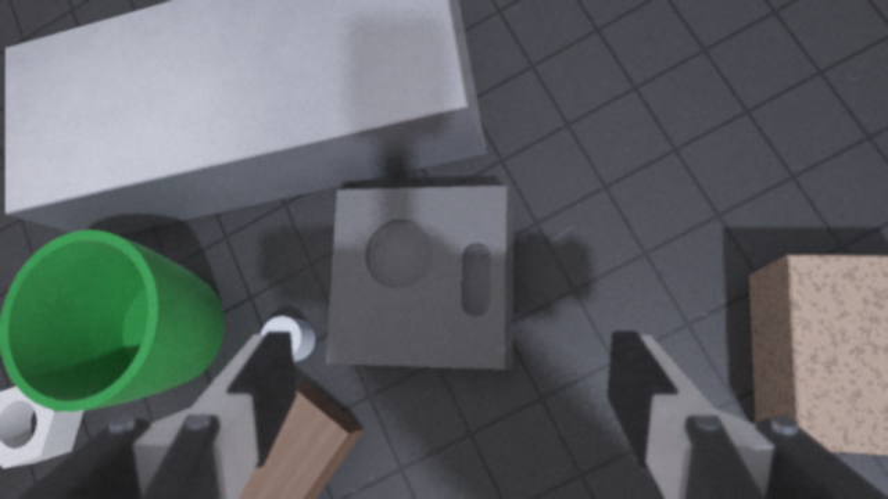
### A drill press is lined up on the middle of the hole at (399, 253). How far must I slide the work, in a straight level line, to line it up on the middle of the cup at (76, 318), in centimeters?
13.9 cm

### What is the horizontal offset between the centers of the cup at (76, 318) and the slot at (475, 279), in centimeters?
17.2 cm

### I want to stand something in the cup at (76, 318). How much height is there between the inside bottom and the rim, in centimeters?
6.3 cm

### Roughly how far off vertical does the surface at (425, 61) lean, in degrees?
90 degrees

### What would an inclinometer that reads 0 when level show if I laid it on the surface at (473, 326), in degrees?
0 degrees

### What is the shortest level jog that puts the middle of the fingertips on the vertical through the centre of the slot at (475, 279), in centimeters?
3.8 cm

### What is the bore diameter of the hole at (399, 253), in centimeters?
3.2 cm

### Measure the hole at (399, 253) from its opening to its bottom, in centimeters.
0.4 cm

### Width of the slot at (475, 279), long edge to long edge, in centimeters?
1.3 cm

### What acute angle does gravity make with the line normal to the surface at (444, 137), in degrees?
90 degrees

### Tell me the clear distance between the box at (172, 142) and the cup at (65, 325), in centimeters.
2.0 cm

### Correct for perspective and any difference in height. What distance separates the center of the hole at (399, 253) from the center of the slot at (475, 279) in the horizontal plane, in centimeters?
3.7 cm

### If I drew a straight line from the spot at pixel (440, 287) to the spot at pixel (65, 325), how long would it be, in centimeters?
18.8 cm

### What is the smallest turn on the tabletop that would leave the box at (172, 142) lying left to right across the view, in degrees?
9 degrees

